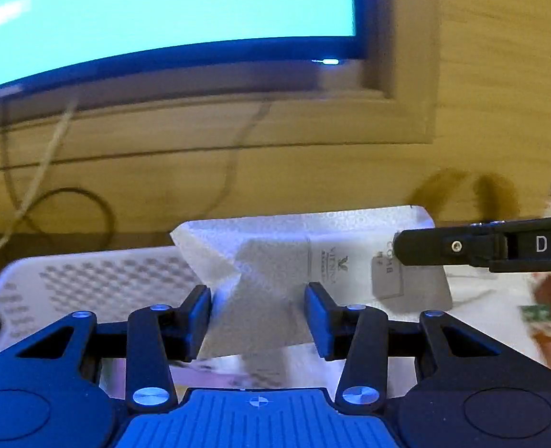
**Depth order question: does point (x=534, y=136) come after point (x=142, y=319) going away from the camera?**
yes

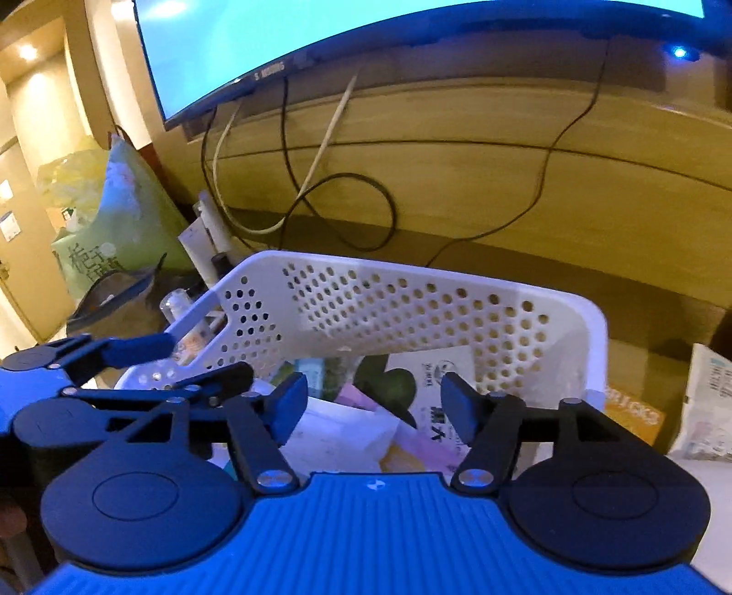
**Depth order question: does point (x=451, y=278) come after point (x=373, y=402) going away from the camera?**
no

